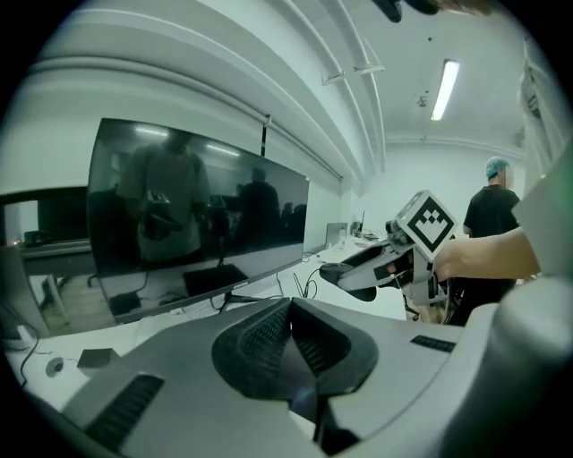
[INFO] more remote of the point at (343, 140) and the point at (283, 182): The point at (343, 140).
[INFO] the point at (364, 120) distance to camera: 203.6 centimetres.
[INFO] distance camera to the point at (235, 116): 66.5 centimetres.
[INFO] the point at (294, 146) camera depth: 113.3 centimetres.
[INFO] measured depth of the point at (389, 214): 242.3 centimetres.
[INFO] the point at (255, 340) camera range: 6.4 centimetres.
[INFO] true distance the point at (294, 146) to the point at (283, 182): 94.0 centimetres.
